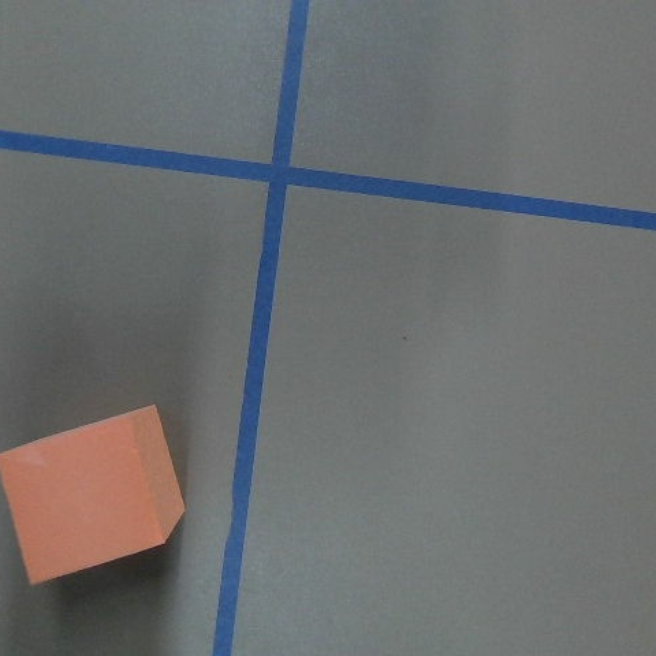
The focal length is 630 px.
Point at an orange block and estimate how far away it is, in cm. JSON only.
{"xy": [85, 492], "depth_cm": 27.8}
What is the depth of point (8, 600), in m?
0.339
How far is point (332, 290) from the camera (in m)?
0.352
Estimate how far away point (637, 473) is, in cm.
36.0
